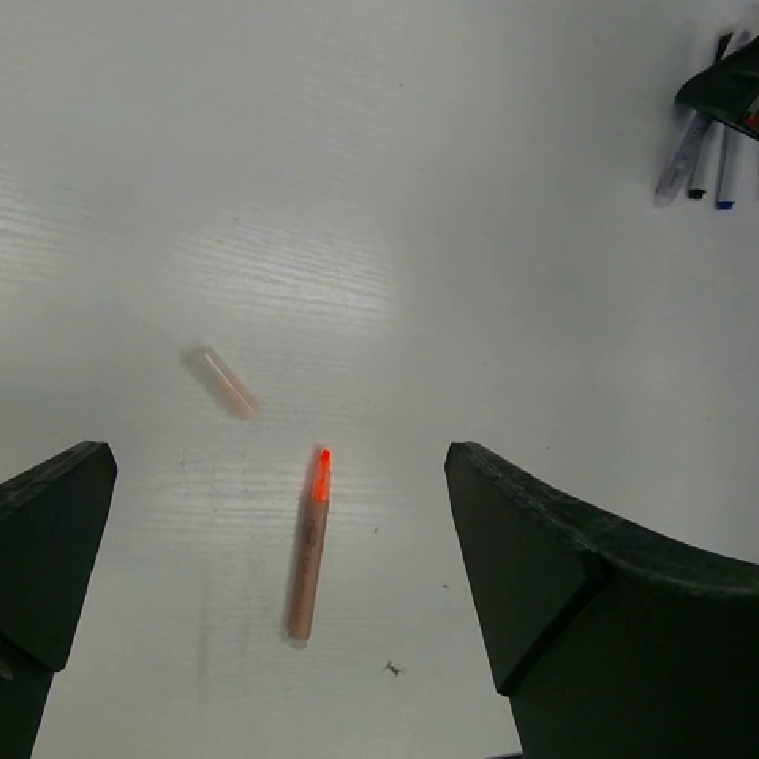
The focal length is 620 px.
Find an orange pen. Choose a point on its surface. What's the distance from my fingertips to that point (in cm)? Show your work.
Where the fingertips would meet: pixel (277, 456), depth ≈ 14.9 cm
Orange pen: pixel (317, 509), depth ≈ 32.3 cm
Ahead = object depth - fingertip depth = 32.3 - 14.9 = 17.4 cm
Right of the fingertips ≈ 1.4 cm
Down from the fingertips ≈ 4.7 cm
Total distance = √(ahead² + right² + down²) = √(17.4² + 1.4² + 4.7²) = 18.1 cm
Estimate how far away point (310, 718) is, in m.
0.344
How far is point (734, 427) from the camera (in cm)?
45.8
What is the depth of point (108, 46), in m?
0.257
